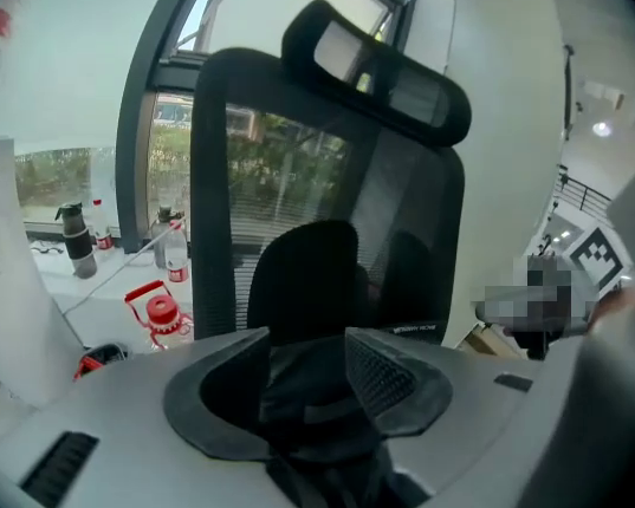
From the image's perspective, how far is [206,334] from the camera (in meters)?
0.149

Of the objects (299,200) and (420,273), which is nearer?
(299,200)

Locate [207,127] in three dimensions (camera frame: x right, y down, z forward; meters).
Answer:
(-0.113, -0.132, 0.140)

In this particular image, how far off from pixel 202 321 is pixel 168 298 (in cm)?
26.6

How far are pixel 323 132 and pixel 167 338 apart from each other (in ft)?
1.511

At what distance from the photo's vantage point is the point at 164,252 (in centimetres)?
42.0

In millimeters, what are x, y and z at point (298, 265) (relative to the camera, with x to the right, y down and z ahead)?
(-20, 12, 192)

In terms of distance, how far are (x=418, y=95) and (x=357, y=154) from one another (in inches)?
7.31

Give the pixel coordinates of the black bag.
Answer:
(328,464)

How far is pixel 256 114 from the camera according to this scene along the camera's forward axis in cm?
16.3

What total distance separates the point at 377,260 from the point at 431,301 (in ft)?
0.455

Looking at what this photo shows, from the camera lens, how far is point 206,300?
5.89 inches

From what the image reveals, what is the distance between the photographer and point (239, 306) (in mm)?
169

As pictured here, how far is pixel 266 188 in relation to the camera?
17.8 cm

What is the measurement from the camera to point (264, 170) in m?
0.176

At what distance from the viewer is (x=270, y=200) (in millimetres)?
181

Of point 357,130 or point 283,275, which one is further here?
point 357,130

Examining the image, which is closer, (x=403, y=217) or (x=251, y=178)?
(x=251, y=178)
